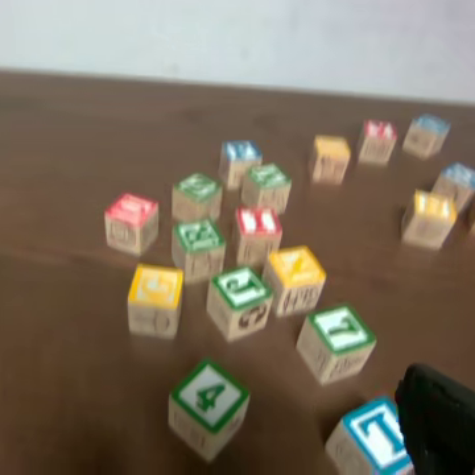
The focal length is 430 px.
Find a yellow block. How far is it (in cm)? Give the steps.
Pixel: (156, 283)
Endpoints: (132, 282), (181, 290)
Span in pixels = √((181 - 132)² + (290 - 282)²) = 50 px
Physical span ≈ 3.1 cm
Depth = focal length × physical span / span in pixels = 430 × 3.1 / 50 = 26.7 cm
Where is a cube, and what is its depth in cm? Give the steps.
Pixel: (133, 211)
Endpoints: (131, 194), (131, 252)
Span in pixels = 252 - 194 = 58 px
Physical span ≈ 4.4 cm
Depth = focal length × physical span / span in pixels = 430 × 4.4 / 58 = 32.6 cm
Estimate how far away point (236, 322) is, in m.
0.259
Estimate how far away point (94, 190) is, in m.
0.381
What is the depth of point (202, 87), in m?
0.563
